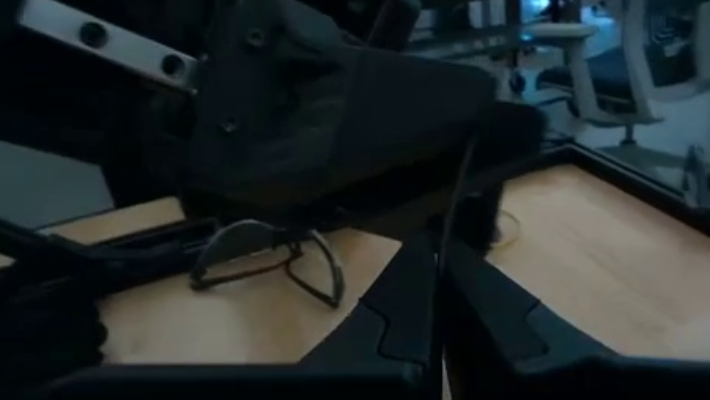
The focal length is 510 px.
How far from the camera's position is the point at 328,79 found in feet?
0.431

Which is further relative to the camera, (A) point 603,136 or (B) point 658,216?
(A) point 603,136

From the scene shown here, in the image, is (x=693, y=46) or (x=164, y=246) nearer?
(x=164, y=246)

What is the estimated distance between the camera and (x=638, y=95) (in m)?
1.593

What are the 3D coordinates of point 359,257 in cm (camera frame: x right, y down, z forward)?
(0.5, 5.2, 47.1)

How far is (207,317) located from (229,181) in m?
0.312

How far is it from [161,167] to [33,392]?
290 millimetres

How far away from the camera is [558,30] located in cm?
170.7

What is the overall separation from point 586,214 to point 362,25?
37.6 centimetres

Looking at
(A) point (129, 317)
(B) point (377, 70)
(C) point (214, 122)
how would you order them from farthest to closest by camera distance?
1. (A) point (129, 317)
2. (C) point (214, 122)
3. (B) point (377, 70)

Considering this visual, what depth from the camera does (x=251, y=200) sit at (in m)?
0.148

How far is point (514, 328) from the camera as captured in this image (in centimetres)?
6.7

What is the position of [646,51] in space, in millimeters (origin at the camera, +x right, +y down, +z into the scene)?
(929, -474, 1547)

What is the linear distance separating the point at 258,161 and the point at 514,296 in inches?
3.42

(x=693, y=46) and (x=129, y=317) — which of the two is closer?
(x=129, y=317)

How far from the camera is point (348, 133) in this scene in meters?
0.126

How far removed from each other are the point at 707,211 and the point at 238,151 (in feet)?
1.443

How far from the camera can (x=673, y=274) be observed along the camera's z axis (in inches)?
15.46

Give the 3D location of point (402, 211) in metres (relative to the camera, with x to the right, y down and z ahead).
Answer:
(0.013, 0.003, 0.141)

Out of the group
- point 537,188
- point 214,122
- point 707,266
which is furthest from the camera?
point 537,188

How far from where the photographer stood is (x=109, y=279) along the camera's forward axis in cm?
47.2

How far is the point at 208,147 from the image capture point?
0.488ft
